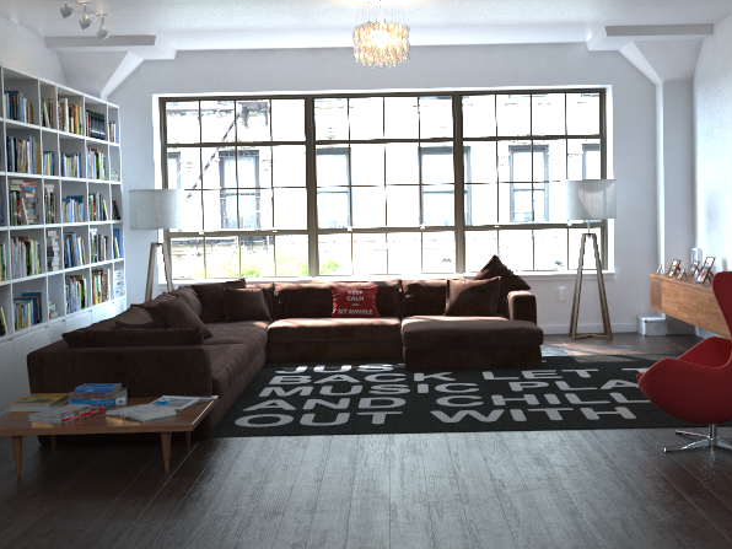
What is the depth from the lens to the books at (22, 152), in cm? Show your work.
Edges: (21, 138), (23, 173)
True span parallel to the image plane ~ 26.2 cm
Apparent span = sqrt((23 - 21)**2 + (173 - 138)**2) = 35 px
Focal length ~ 1090 px
Depth = focal length * true span / apparent span = 1090 * 26.2 / 35 = 815.9 cm
